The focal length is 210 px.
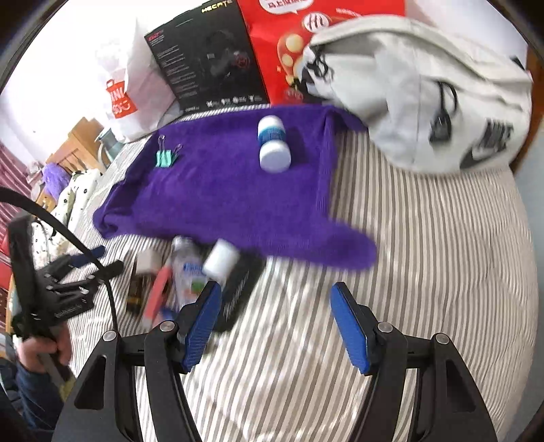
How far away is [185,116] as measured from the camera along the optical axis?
0.402 metres

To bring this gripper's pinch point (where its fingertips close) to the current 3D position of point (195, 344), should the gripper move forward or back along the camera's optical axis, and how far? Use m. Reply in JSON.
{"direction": "back", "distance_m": 0.059}

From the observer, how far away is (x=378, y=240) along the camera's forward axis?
187 mm

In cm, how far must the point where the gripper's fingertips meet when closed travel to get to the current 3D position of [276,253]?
5.5

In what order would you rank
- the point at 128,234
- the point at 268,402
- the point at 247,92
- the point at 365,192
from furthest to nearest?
the point at 247,92, the point at 128,234, the point at 365,192, the point at 268,402

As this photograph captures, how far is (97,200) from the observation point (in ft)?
1.169

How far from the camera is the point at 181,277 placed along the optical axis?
6.90 inches

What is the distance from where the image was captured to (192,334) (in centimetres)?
7.0

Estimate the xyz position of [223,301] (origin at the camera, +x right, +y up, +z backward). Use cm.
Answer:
(-4.7, -6.3, -17.6)

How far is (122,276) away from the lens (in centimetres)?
23.4

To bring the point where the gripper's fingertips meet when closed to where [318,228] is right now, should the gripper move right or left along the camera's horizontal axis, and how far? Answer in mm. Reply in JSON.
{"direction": "right", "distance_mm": 31}

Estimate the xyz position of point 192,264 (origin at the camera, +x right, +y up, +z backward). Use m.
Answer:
(-0.082, -0.032, -0.190)

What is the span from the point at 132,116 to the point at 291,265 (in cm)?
46.4

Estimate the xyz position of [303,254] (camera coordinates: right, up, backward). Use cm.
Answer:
(2.2, -1.9, -16.8)

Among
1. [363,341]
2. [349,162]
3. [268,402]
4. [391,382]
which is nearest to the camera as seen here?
[391,382]

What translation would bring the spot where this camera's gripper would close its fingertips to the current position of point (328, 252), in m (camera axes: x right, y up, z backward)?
(0.040, 0.019, -0.034)

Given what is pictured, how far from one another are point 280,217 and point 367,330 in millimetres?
158

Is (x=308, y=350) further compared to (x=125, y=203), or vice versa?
(x=125, y=203)

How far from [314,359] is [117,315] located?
0.834 feet

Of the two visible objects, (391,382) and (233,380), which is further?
(233,380)

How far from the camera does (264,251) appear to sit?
0.183 m

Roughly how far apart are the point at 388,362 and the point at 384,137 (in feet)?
0.747

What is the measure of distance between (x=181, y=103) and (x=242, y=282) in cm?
42.2

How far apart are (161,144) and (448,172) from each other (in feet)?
1.518

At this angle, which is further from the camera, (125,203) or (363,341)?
(125,203)

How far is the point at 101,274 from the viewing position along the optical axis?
0.164 metres

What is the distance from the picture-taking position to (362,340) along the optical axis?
0.220 ft
